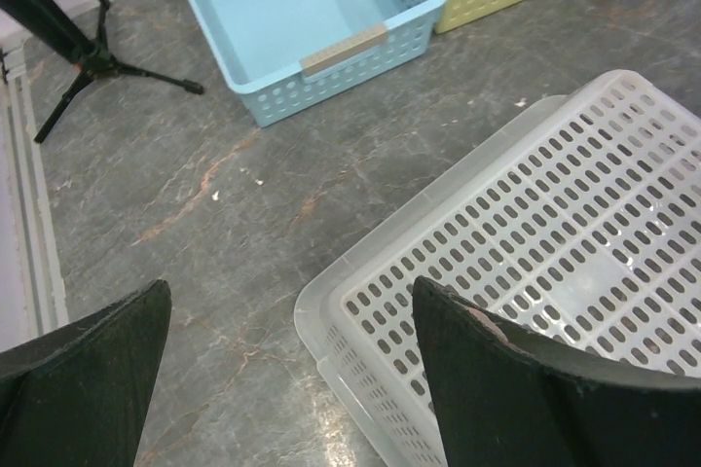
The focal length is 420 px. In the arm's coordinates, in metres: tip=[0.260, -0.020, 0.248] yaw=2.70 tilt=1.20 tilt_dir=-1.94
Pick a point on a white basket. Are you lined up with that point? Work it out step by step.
White basket: at (553, 228)
Spot straight below the gripper: (333, 327)
Gap right in the picture ≈ 0.146 m
Gap up in the picture ≈ 0.057 m
Picture right, in the arm's axes = (cos(yaw), sin(yaw)) = (cos(2.70), sin(2.70)) = (-0.904, 0.427)
Picture up, in the arm's axes = (-sin(yaw), cos(yaw)) = (-0.427, -0.904)
Move = gap right * picture right + gap up * picture up = 0.146 * (-0.904, 0.427) + 0.057 * (-0.427, -0.904) = (-0.156, 0.011) m
New position = tip + move = (0.260, -0.020) + (-0.156, 0.011) = (0.104, -0.009) m
Distance to move = sqrt((-0.156)^2 + 0.011^2) = 0.156 m
Lined up (within 0.02 m)? 0.156 >= 0.02, so no
